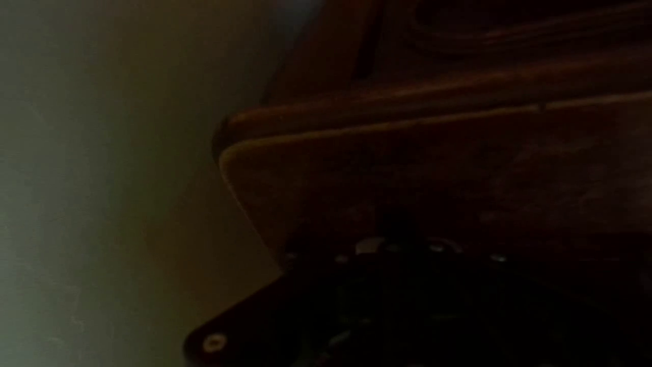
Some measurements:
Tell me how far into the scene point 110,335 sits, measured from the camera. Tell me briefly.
The camera is separated from point 110,335 by 324 millimeters.
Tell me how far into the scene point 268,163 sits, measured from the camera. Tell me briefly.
The camera is separated from point 268,163 by 208 millimeters.
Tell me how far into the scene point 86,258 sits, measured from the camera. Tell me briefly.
The camera is separated from point 86,258 by 306 millimeters.
